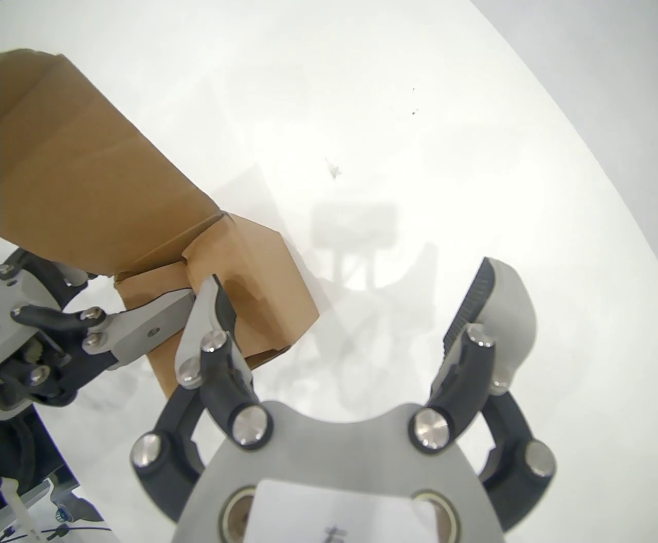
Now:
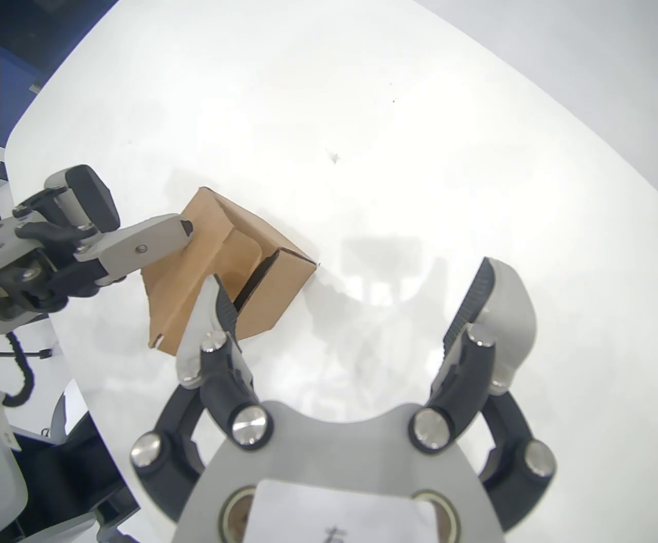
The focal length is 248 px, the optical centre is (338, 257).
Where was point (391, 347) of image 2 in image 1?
[372, 393]
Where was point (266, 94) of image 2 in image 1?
[258, 63]
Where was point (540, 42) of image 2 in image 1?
[592, 69]
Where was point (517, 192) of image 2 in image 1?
[533, 246]
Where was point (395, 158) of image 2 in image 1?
[407, 181]
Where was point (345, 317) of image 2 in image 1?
[326, 356]
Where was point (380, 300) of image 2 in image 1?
[367, 343]
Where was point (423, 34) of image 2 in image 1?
[464, 26]
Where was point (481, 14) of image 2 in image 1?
[534, 16]
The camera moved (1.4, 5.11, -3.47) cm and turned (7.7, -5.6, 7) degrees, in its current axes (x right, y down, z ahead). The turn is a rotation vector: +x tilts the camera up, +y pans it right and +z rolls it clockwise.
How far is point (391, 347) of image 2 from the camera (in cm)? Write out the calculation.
Match in image 1: (372, 393)
Lens distortion: small
Without the rotation = (372, 393) rotated by (-7.7, 5.6, -7) degrees = (422, 436)
Disparity in y = 436 − 347 = 89 px
Pixels from centre = 436 − 257 = 179 px
Depth = (focal length × move down − pixels from centre × move ahead) ÷ disparity = (248 × 5.11 − 179 × (-3.47)) ÷ 89 = (1267.28 − (-621.13)) ÷ 89 = 1888.41 ÷ 89 = 21.2 cm
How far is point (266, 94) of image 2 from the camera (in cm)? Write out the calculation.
Match in image 1: (258, 63)
Lens distortion: too large to triangulate
Depth ≈ 26.7 cm
